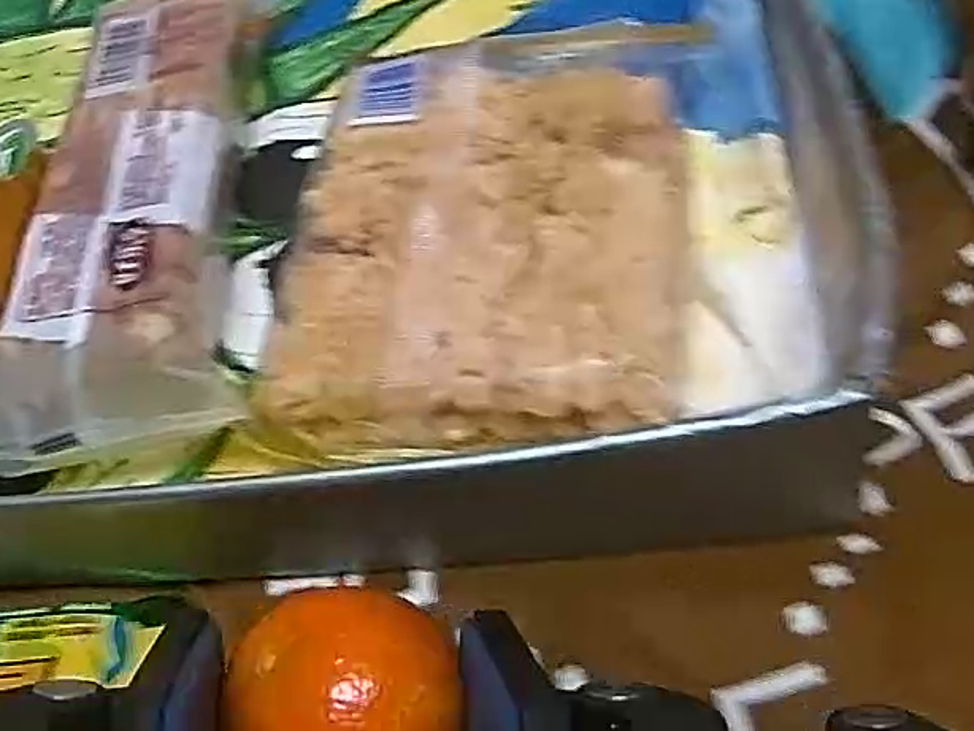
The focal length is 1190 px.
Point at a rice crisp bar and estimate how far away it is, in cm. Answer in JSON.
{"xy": [486, 279], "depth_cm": 21.4}
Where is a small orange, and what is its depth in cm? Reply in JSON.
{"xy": [343, 717], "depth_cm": 12.6}
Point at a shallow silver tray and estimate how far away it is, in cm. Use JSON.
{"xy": [327, 516], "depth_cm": 18.5}
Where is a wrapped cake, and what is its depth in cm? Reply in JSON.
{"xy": [121, 214], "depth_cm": 23.7}
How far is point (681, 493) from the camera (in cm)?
17.1
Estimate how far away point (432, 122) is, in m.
0.24
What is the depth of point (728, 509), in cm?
17.3
